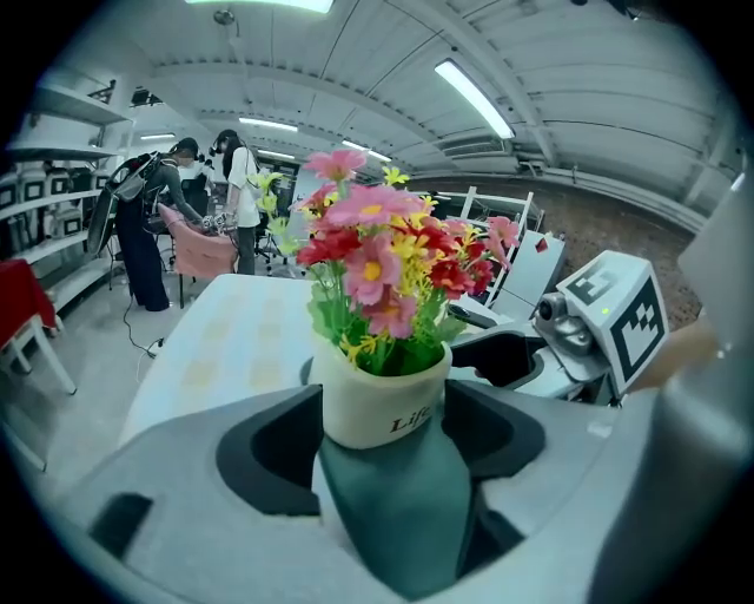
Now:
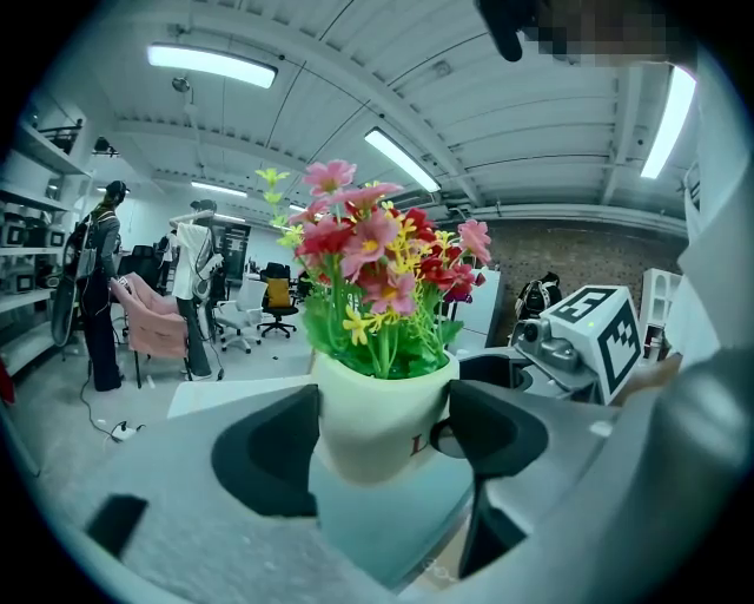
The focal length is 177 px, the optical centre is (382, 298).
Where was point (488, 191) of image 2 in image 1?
[565, 152]
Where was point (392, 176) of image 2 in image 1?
[462, 115]
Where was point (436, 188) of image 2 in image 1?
[510, 135]
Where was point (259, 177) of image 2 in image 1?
[311, 111]
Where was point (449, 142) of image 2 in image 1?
[529, 88]
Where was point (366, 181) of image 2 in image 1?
[430, 118]
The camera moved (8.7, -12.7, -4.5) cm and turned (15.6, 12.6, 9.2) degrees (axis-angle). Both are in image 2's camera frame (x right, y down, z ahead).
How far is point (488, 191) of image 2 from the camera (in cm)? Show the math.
Match in image 1: (565, 152)
Lens distortion: too large to triangulate
Depth ~ 251.2 cm
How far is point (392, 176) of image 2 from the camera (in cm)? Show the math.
Match in image 1: (462, 115)
Lens distortion: too large to triangulate
Depth ~ 276.0 cm
